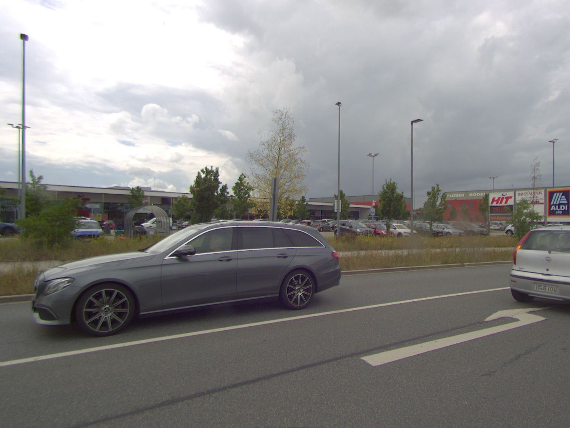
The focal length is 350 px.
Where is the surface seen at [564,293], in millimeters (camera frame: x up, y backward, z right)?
(-1253, -5620, 4590)

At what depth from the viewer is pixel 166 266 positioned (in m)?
5.00

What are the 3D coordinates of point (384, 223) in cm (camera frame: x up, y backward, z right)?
(-78, -2962, 847)

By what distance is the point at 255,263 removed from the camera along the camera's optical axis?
562 cm

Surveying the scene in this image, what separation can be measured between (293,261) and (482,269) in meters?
8.61

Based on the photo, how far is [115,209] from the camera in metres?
63.2

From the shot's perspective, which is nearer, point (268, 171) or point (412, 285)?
point (412, 285)

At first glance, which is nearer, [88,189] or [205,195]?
[205,195]

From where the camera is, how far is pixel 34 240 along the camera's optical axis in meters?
13.0

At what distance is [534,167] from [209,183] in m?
25.4

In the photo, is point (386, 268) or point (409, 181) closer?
point (386, 268)

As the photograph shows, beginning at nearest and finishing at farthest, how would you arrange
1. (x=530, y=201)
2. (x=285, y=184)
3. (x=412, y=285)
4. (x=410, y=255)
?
1. (x=412, y=285)
2. (x=410, y=255)
3. (x=285, y=184)
4. (x=530, y=201)

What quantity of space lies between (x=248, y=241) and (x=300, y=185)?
40.2ft

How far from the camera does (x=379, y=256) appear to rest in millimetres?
12696

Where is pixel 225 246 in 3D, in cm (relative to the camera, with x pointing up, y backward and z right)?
(-48, -536, -90)

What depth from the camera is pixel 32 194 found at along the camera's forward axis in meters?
30.3

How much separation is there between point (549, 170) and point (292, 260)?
1756 inches

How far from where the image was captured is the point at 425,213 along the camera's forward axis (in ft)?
103

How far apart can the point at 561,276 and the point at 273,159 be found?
1436 centimetres

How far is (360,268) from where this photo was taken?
36.3 ft

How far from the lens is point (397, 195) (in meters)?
29.2

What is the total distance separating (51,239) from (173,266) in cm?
1069

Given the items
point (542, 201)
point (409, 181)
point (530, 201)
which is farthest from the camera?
point (542, 201)
